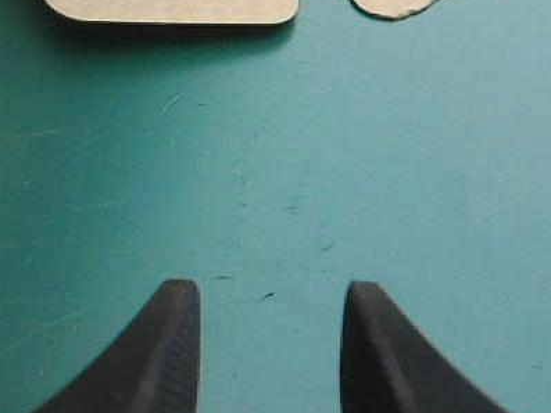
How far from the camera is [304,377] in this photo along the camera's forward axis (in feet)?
0.837

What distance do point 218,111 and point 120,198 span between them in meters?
0.064

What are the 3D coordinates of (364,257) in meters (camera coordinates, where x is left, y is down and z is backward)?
(-0.036, 0.021, -0.283)

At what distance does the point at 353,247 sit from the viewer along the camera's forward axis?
11.23 inches

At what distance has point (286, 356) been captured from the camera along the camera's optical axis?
0.848 feet

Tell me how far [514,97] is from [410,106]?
0.053m

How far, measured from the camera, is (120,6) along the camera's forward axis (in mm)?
324

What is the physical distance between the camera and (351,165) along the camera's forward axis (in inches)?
12.11

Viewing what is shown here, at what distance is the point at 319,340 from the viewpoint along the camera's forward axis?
0.263 m

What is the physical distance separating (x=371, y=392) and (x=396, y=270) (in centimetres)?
18.5

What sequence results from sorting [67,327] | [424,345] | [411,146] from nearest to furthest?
[424,345]
[67,327]
[411,146]

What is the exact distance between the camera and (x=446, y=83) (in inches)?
13.36

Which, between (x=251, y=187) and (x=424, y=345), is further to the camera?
(x=251, y=187)

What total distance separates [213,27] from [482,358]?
0.202m

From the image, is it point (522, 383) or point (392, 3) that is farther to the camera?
point (392, 3)

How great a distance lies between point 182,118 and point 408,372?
0.239m

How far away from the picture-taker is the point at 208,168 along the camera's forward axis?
0.300 m

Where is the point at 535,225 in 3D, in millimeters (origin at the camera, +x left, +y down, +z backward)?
(-111, 8, -299)

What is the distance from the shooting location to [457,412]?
0.082m

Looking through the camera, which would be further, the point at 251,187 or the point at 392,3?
the point at 392,3

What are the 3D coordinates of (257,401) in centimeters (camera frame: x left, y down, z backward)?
(0.6, 6.8, -24.9)

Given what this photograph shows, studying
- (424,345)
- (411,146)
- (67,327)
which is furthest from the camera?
(411,146)

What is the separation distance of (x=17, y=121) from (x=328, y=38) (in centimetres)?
15.8
